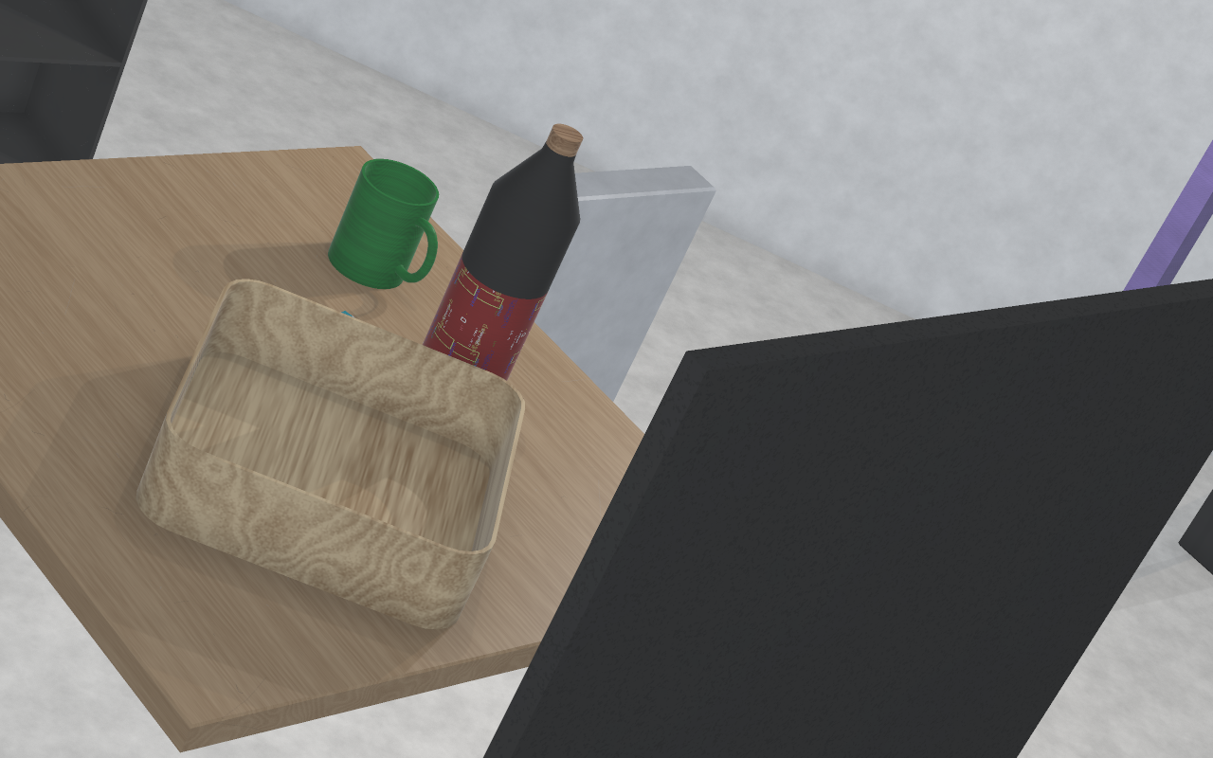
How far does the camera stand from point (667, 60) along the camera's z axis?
201.29 inches

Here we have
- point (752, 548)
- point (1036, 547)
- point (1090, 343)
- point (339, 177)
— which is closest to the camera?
point (752, 548)

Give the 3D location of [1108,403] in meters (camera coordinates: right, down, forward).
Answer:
(0.381, 0.018, 2.007)

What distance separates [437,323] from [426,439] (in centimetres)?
11.0

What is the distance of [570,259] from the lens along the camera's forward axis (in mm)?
3739

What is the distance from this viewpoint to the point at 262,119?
487.7 cm

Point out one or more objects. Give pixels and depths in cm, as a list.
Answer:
- bottle (511, 259): 242.2 cm
- mug (386, 225): 263.2 cm

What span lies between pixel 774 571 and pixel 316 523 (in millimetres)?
513

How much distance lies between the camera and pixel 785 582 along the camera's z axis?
1.853 meters

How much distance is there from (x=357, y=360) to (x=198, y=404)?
0.163 meters

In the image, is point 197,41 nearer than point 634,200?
No

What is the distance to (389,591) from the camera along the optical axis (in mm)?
2228

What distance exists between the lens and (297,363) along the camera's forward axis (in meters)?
2.468

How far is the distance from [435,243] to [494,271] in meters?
0.212

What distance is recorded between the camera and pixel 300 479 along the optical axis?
2.346 m

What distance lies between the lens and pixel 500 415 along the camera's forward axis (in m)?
2.466

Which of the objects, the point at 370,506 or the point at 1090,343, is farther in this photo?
the point at 370,506

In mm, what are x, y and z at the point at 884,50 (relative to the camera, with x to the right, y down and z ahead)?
(529, -624, 5027)
